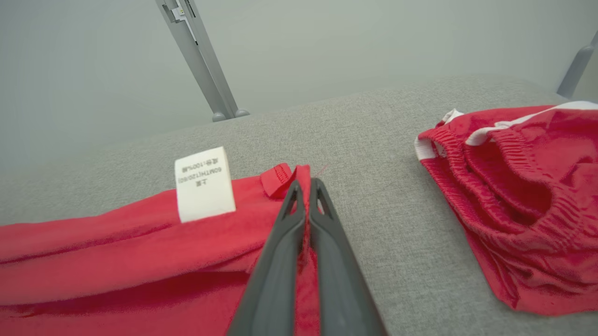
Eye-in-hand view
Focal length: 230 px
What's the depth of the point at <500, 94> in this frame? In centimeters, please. Around 26.5 cm.
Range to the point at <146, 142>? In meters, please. It's roughly 0.338 m from the lens.
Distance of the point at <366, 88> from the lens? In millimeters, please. 600 mm.
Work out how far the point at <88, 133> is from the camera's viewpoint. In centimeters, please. Looks like 66.9 cm.
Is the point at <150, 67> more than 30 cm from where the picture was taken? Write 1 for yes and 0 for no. 1
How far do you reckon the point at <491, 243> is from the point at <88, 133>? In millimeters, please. It comes to 928 mm.
